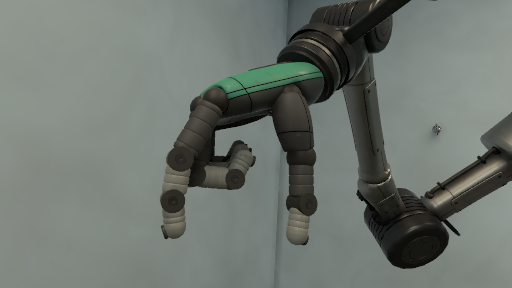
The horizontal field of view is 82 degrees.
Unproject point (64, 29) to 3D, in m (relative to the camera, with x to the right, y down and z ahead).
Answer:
(-0.546, -0.327, 0.849)

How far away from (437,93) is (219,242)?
4.743 feet

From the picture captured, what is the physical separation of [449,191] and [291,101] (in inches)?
14.05

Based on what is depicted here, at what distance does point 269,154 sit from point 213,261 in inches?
31.04

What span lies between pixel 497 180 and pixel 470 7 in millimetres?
1789

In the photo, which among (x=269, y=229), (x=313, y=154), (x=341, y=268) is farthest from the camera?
(x=269, y=229)

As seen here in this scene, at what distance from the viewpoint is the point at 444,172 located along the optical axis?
1.574 m

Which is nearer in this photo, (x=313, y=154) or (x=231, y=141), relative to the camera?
(x=313, y=154)

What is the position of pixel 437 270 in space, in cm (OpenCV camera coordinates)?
(90.5, 63.1, 148.4)

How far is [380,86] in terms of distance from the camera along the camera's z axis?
1.855 metres

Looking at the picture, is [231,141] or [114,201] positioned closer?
[114,201]

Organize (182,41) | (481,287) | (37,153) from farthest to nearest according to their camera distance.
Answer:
(481,287)
(182,41)
(37,153)

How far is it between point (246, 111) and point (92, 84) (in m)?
0.878

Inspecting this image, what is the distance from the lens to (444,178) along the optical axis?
5.142 feet

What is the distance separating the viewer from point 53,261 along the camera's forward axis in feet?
2.581

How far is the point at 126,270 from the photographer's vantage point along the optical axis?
97.3 centimetres

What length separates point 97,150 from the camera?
2.993 feet

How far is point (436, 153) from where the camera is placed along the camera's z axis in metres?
1.614

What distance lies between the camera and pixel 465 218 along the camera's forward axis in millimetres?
1482

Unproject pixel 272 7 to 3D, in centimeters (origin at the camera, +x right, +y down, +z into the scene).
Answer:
(11.7, -97.2, 211.7)

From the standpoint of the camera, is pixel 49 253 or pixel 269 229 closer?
pixel 49 253

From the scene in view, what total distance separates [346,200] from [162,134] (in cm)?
116.7

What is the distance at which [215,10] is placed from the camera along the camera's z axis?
4.933 feet
